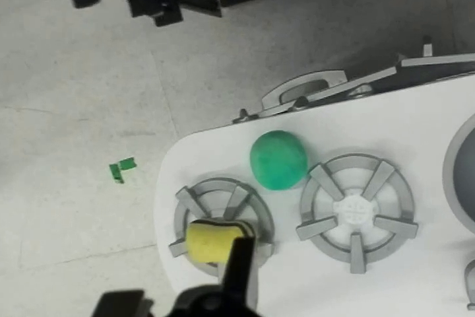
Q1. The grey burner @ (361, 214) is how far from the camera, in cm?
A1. 57.8 centimeters

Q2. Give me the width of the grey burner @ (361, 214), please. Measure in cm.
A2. 13.6 centimeters

